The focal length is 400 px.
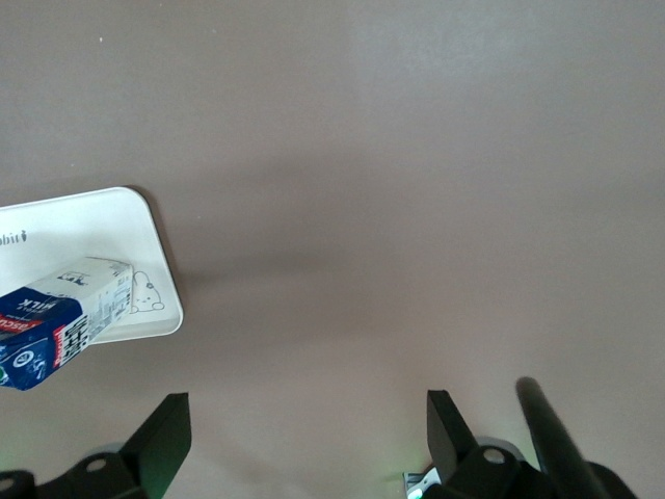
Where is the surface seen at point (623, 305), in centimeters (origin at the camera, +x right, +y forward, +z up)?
(39.2, 54.0, -7.3)

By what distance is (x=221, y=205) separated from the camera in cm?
52.2

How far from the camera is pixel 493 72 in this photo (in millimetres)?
450

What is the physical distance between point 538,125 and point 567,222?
131mm

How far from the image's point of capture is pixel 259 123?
48.3 centimetres

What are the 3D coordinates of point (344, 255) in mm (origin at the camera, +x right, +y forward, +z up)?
(13, 537, -5)

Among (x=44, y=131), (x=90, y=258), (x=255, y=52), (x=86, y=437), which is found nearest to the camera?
(x=255, y=52)

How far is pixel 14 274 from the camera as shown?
567 mm

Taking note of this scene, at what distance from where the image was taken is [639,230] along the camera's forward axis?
1.650 ft

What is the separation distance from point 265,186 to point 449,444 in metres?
0.433

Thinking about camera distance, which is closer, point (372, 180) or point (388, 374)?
point (372, 180)

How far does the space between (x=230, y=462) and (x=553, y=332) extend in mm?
556

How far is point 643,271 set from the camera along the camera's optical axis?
20.54 inches

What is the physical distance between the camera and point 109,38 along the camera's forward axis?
45.9 cm

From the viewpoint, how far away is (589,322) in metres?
0.551

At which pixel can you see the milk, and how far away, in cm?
(62,317), 42.9 cm

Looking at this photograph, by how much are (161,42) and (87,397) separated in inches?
21.71

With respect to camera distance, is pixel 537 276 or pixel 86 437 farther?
pixel 86 437
